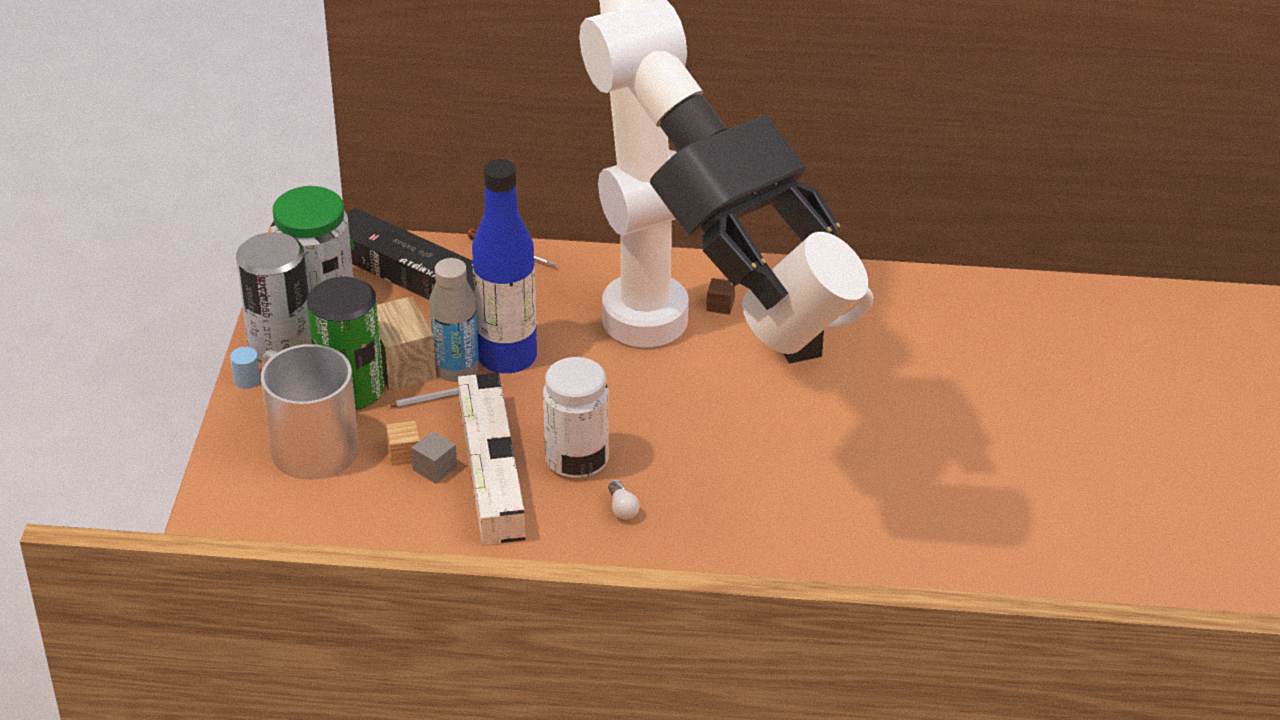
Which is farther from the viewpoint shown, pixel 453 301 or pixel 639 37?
pixel 453 301

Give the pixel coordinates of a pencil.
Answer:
(425, 398)

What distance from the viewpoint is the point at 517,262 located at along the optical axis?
232.7 centimetres

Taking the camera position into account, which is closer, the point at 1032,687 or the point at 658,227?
the point at 1032,687

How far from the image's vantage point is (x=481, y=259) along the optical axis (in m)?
2.33

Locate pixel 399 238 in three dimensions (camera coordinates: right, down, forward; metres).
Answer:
(-0.250, -0.126, 2.520)

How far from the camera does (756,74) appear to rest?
285.0 cm

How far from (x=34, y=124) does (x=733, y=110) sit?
179.9cm

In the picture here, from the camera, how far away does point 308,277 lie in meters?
2.42

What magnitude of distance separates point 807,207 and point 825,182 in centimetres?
82.7

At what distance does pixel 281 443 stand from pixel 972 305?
726 mm

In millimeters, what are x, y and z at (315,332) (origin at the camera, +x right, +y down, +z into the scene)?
(-310, -26, 2315)

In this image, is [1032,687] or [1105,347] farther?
[1105,347]

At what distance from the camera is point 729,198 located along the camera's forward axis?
6.685 ft

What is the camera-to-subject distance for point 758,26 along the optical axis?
9.206 ft

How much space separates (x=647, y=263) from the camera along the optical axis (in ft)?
7.85

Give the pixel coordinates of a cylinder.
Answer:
[245,367]

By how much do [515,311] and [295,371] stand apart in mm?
221

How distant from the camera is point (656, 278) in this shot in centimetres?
240.8
